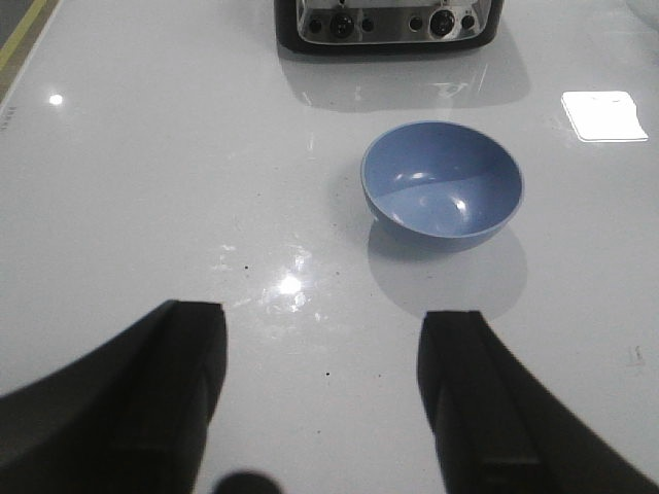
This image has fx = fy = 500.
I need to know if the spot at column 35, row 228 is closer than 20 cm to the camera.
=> no
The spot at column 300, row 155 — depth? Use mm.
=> 520 mm
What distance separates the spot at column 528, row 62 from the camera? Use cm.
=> 61.8 cm
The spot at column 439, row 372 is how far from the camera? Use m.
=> 0.095 m
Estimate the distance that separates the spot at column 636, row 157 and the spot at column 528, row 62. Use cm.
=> 18.0 cm
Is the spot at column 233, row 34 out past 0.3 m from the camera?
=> yes
